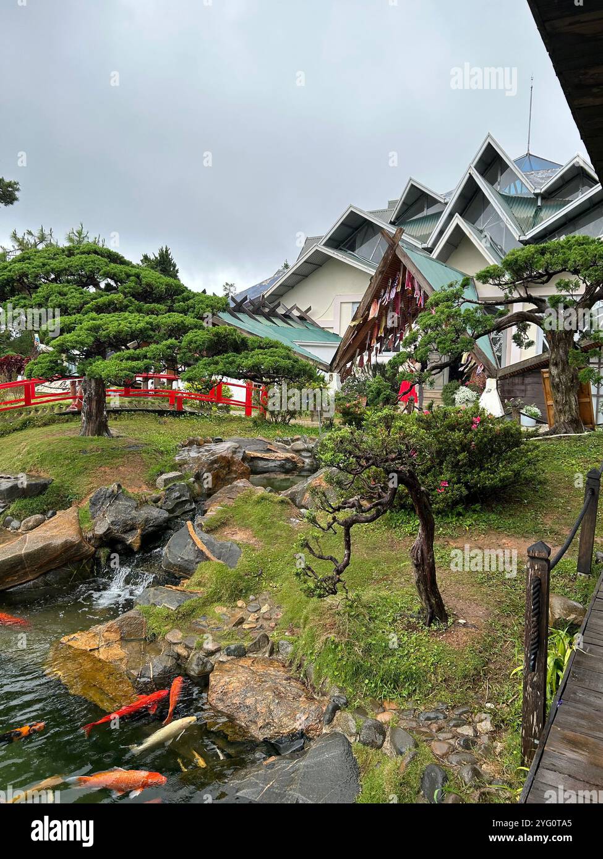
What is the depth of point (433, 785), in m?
4.320
